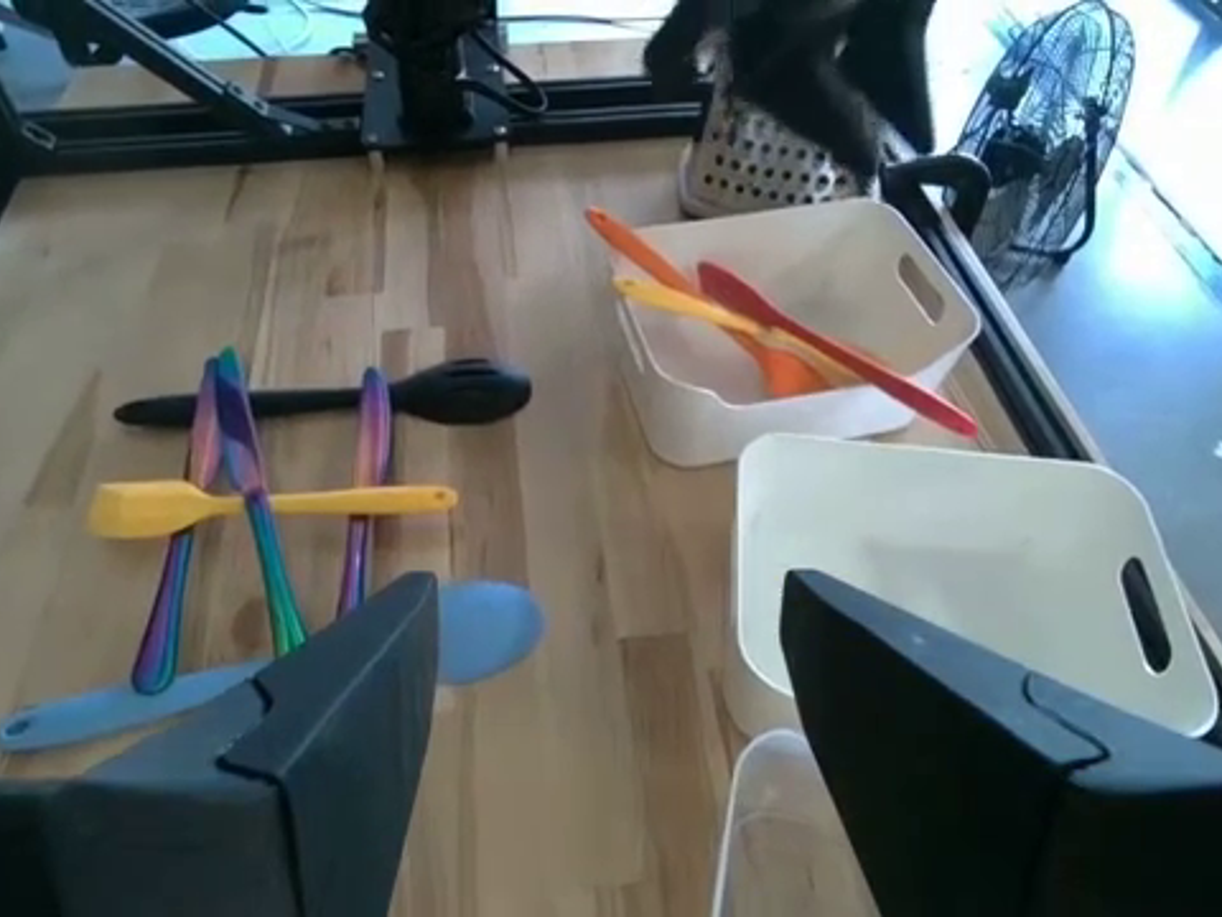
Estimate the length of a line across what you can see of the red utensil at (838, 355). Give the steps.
Actual size ≈ 19.8 cm
Endpoints: (698, 271), (973, 436)
Apparent size = √((973 − 698)² + (436 − 271)²) = 321 px
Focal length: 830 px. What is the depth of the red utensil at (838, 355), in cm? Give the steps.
Depth = focal length × actual size ÷ apparent size = 830 × 19.8 ÷ 321 = 51.2 cm
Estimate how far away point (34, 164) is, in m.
0.697
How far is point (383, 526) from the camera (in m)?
0.484
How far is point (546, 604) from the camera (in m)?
0.452
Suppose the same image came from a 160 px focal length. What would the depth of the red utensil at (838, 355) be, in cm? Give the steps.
Depth = focal length × actual size ÷ apparent size = 160 × 19.8 ÷ 321 = 9.9 cm
